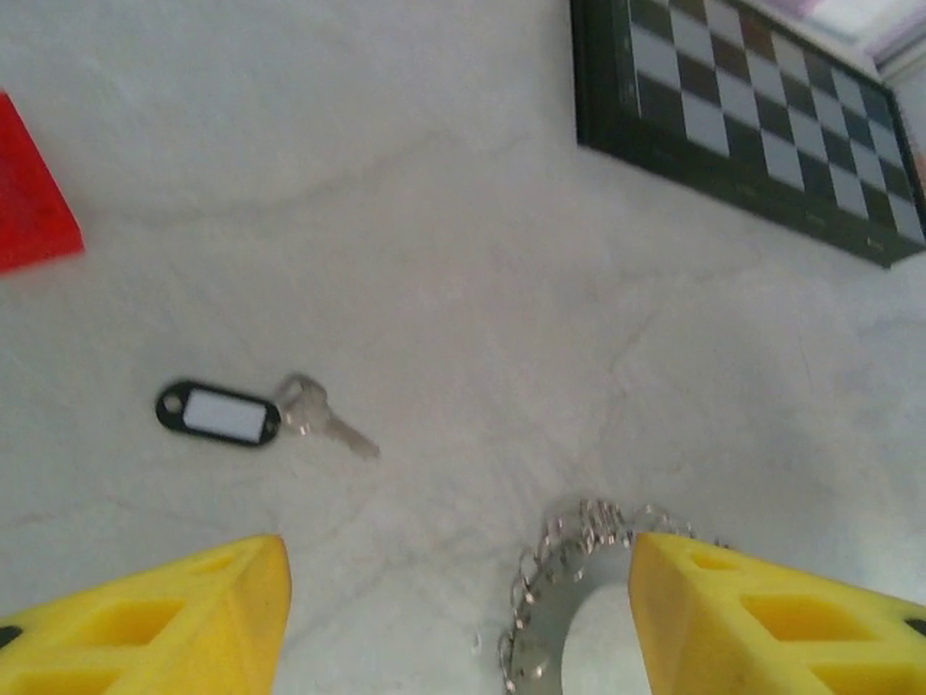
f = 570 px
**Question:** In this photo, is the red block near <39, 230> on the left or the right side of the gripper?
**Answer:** Left.

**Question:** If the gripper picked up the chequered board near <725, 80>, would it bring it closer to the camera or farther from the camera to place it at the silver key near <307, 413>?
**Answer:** Closer.

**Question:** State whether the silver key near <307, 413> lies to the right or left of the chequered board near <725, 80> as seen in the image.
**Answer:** Left.

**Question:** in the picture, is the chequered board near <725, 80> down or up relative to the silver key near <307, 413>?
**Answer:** Up.

